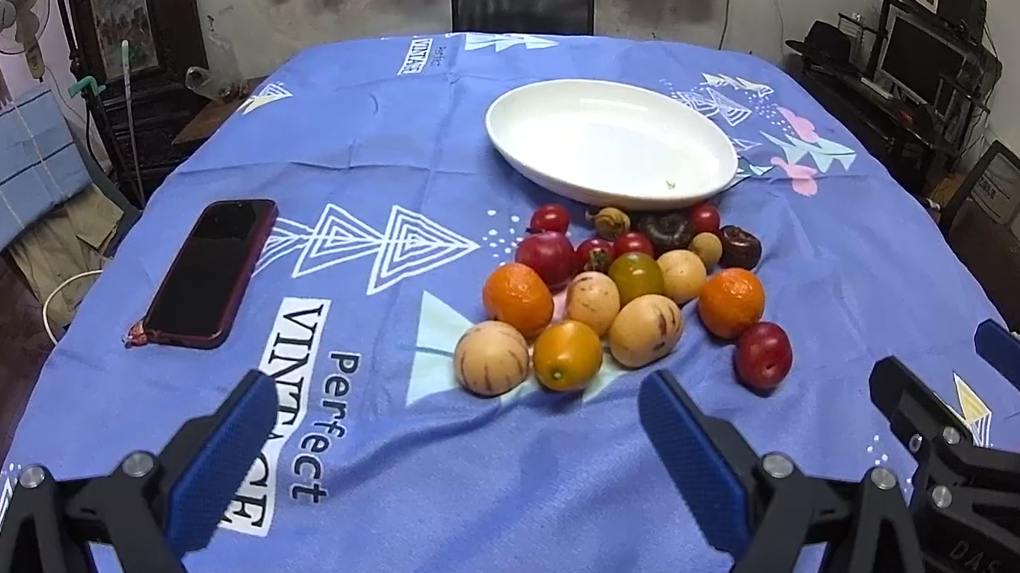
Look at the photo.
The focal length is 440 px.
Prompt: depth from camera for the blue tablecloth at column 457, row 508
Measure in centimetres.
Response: Looks like 18.6 cm.

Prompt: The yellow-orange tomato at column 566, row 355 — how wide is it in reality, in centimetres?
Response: Somewhere near 3.8 cm.

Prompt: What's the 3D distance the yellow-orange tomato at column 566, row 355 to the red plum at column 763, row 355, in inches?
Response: My estimate is 4.9 in.

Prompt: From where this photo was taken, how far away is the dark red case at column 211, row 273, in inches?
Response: Roughly 12.0 in.

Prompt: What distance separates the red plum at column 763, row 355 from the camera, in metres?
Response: 0.206 m.

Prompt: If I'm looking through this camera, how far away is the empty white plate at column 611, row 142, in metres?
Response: Somewhere near 0.433 m.

